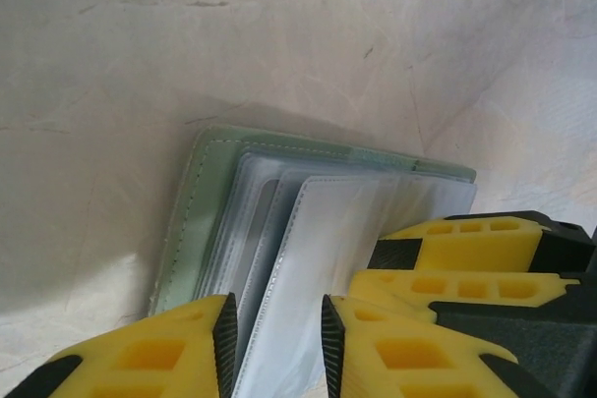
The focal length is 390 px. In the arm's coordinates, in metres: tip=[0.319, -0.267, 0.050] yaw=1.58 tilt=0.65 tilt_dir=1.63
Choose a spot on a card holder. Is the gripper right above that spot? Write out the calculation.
Card holder: pixel (189, 226)
Going straight down, the gripper lands at: (234, 271)
Error right in the image ≈ -0.009 m
Error up in the image ≈ 0.014 m
Image right, in the arm's axes = (cos(yaw), sin(yaw)) = (cos(1.58), sin(1.58)) = (-0.009, 1.000)
Image up, in the arm's axes = (-sin(yaw), cos(yaw)) = (-1.000, -0.009)
Move = error right × image right + error up × image up = -0.009 × (-0.009, 1.000) + 0.014 × (-1.000, -0.009) = (-0.014, -0.009) m
New position = tip + move = (0.319, -0.267) + (-0.014, -0.009) = (0.305, -0.276) m
Length of the move = √((-0.014)² + (-0.009)²) = 0.017 m
Lined up (within 0.02 m)? 0.017 < 0.02, so yes
